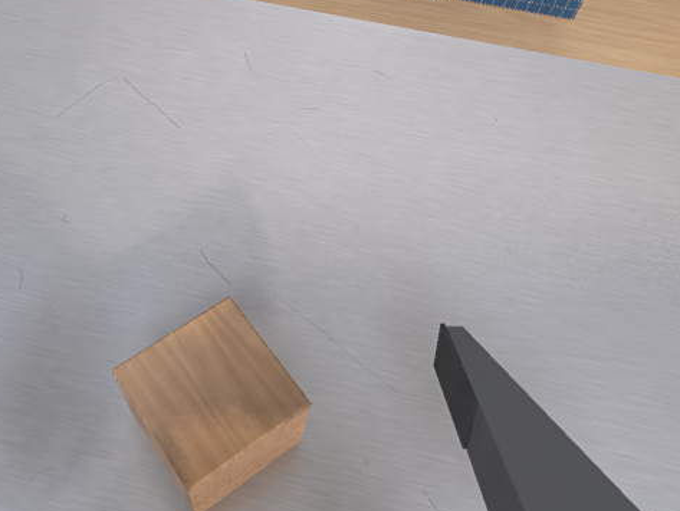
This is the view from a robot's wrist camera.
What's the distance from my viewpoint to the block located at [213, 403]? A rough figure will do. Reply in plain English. Close to 0.18 m.
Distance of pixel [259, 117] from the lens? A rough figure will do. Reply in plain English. Maybe 0.28 m.
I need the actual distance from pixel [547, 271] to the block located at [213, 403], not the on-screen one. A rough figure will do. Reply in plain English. About 0.14 m, straight-line.
